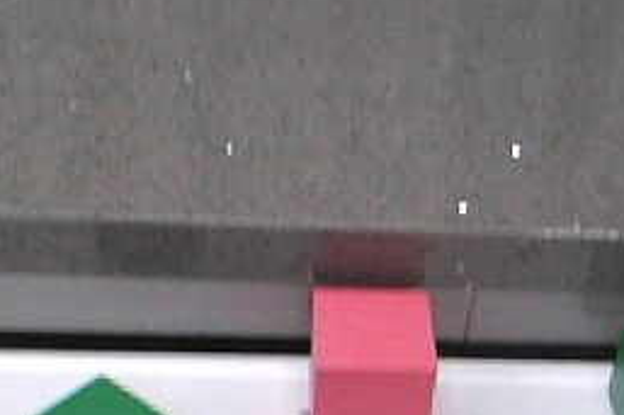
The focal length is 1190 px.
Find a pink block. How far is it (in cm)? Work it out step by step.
Pixel: (372, 336)
Edges: (314, 368), (435, 368)
Span in the image = 435 − 314 = 121 px
Physical span ≈ 5.8 cm
Depth = focal length × physical span / span in the image = 1190 × 5.8 / 121 = 57.0 cm
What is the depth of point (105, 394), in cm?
56.2
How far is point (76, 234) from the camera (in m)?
0.601
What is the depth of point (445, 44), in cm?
75.7
